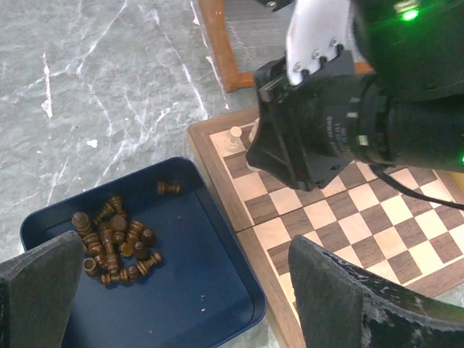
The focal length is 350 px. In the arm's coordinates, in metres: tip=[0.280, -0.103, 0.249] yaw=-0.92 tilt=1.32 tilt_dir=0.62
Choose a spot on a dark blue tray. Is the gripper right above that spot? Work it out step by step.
Dark blue tray: pixel (145, 325)
Where the gripper would land: (166, 310)
Gap right in the image ≈ -0.021 m
Gap up in the image ≈ -0.016 m
Image right, in the arm's axes = (cos(yaw), sin(yaw)) = (cos(-0.92), sin(-0.92)) = (0.606, -0.796)
Image up, in the arm's axes = (-sin(yaw), cos(yaw)) = (0.796, 0.606)
Move = gap right × image right + gap up × image up = -0.021 × (0.606, -0.796) + (-0.016) × (0.796, 0.606) = (-0.025, 0.007) m
New position = tip + move = (0.280, -0.103) + (-0.025, 0.007) = (0.255, -0.096) m
Distance to move = √((-0.025)² + 0.007²) = 0.026 m
Lined up (within 0.02 m)? 0.026 ≥ 0.02, so no
